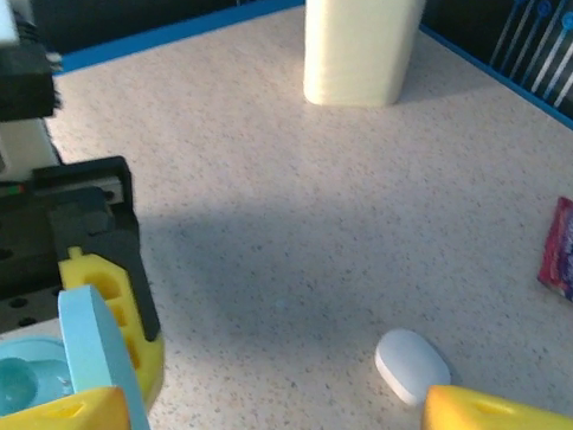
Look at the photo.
What's the camera depth reading for the white pebble-shaped case @ (x=413, y=366)? Answer in a sentence. -> The distance between the lens and the white pebble-shaped case @ (x=413, y=366) is 33.9 cm.
How far back from the lens is point (x=240, y=188)? Answer in a sentence. -> Relative to the camera, point (x=240, y=188) sits at a depth of 49.0 cm.
distance camera point (x=463, y=74)
Answer in a sentence. -> The photo places point (x=463, y=74) at a depth of 64.0 cm.
Can you tell me whether the lid @ (x=108, y=346) or point (x=525, y=424) is closer to the camera? Answer in a sentence. -> Of point (x=525, y=424) and the lid @ (x=108, y=346), the one nearer the lens is point (x=525, y=424).
